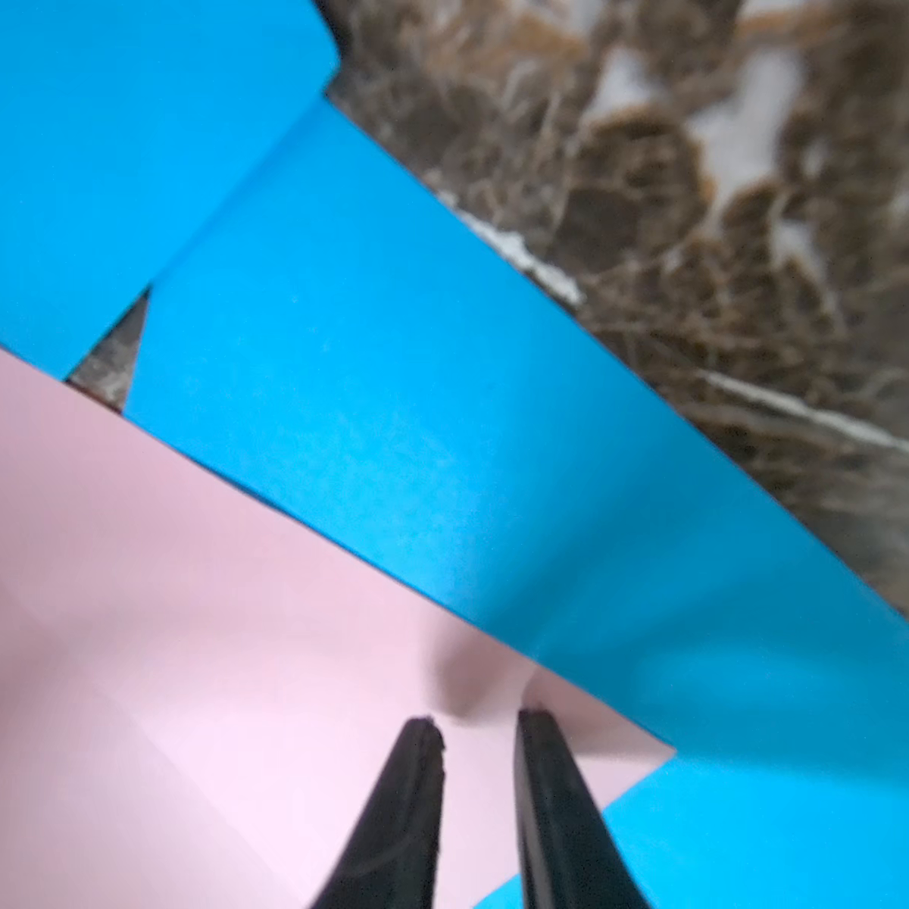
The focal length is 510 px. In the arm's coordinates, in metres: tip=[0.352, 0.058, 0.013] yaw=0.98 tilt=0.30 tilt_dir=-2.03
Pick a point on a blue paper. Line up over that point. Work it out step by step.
Blue paper: pixel (23, 143)
Where the gripper would land: (479, 739)
Error right in the picture ~ -0.062 m
Error up in the picture ~ 0.091 m
Picture right, in the arm's axes = (cos(yaw), sin(yaw)) = (cos(0.98), sin(0.98)) = (0.557, 0.830)
Picture up, in the arm's axes = (-sin(yaw), cos(yaw)) = (-0.830, 0.557)
Move = error right * picture right + error up * picture up = -0.062 * (0.557, 0.830) + 0.091 * (-0.830, 0.557) = (-0.110, -0.001) m
Target = tip + move = (0.352, 0.058) + (-0.110, -0.001) = (0.242, 0.057) m
Distance to move = sqrt((-0.110)**2 + (-0.001)**2) = 0.110 m
Lined up before moving (within 0.02 m)? 0.110 >= 0.02, so no
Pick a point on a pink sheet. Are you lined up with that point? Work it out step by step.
Pink sheet: pixel (89, 686)
Where the gripper would land: (479, 739)
Error right in the picture ~ -0.093 m
Error up in the picture ~ -0.012 m, after correcting for the viewing angle (in raw pixels, the point is above the landing spot)
Picture right, in the arm's axes = (cos(yaw), sin(yaw)) = (cos(0.98), sin(0.98)) = (0.557, 0.830)
Picture up, in the arm's axes = (-sin(yaw), cos(yaw)) = (-0.830, 0.557)
Move = error right * picture right + error up * picture up = -0.093 * (0.557, 0.830) + (-0.012) * (-0.830, 0.557) = (-0.042, -0.084) m
Target = tip + move = (0.352, 0.058) + (-0.042, -0.084) = (0.310, -0.026) m
Distance to move = sqrt((-0.042)**2 + (-0.084)**2) = 0.094 m
Lined up (within 0.02 m)? 0.094 >= 0.02, so no
